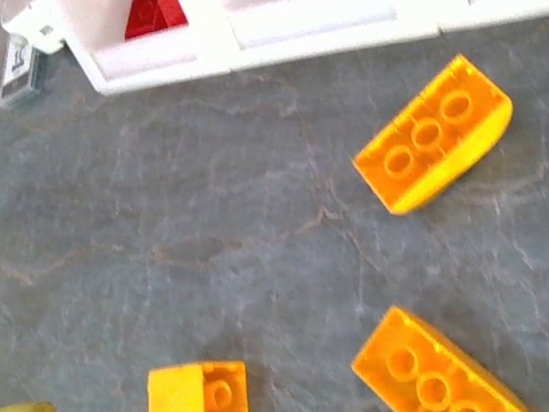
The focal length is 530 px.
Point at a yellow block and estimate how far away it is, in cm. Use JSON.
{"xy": [450, 125], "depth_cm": 21.9}
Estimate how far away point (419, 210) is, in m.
0.24
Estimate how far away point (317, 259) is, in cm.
26.1
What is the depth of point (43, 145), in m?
0.44
